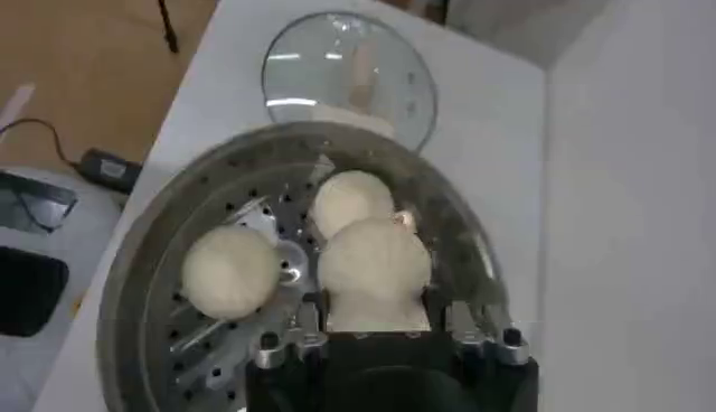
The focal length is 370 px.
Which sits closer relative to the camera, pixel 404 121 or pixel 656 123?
pixel 656 123

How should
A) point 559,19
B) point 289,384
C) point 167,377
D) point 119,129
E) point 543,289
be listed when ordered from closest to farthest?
point 289,384 → point 167,377 → point 543,289 → point 559,19 → point 119,129

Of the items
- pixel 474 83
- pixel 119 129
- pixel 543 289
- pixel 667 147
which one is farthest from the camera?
pixel 119 129

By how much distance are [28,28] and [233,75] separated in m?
1.20

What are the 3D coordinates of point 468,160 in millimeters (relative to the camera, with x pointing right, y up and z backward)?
(179, 84, -607)

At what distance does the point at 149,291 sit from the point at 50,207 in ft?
2.91

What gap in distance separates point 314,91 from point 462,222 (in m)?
0.36

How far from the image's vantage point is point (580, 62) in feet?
2.13

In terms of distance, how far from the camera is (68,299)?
820 mm

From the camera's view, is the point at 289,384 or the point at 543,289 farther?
the point at 543,289

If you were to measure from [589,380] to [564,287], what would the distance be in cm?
13.0

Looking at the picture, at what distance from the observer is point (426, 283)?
210 mm

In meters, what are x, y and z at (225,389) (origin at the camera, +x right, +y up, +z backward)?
(-0.109, -0.143, -0.293)

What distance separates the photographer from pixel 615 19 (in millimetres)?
590

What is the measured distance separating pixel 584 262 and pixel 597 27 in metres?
0.42

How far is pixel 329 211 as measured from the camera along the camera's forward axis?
1.035 ft

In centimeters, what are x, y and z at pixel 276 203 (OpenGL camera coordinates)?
(-8.0, 0.8, -34.9)

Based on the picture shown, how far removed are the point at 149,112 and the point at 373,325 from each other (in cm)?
132.4

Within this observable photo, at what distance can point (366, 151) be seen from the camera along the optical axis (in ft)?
1.06

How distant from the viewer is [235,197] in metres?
0.34

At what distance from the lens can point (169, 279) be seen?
30.5 centimetres

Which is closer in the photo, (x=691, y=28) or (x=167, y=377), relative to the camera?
(x=167, y=377)

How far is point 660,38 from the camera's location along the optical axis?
1.628ft
